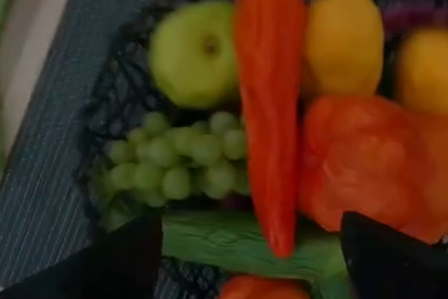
> With x increasing to the right across the image, is the x-coordinate of the cucumber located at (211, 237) less than that of the yellow fruit located at (436, 78)?
yes
> To spot the yellow fruit located at (436, 78) near the beginning of an edge-to-edge sweep of the photo, should the sweep begin at the right or left edge?
right
